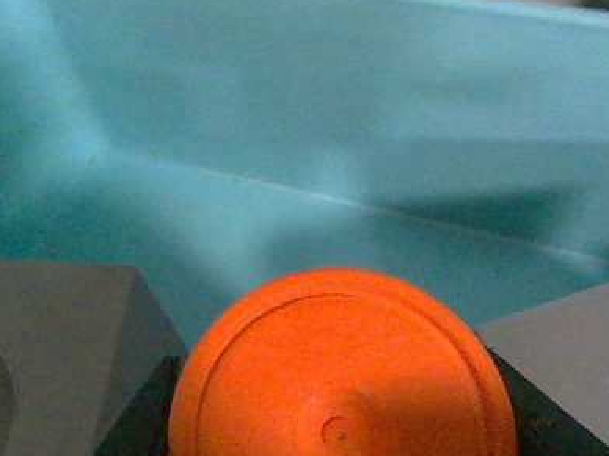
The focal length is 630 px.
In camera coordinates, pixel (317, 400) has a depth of 0.083 meters.
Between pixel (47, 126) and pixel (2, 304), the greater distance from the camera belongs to pixel (47, 126).
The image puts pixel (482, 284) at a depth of 0.234 meters.
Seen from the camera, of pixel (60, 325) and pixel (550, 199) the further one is pixel (550, 199).
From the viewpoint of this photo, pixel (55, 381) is 0.133 meters away.
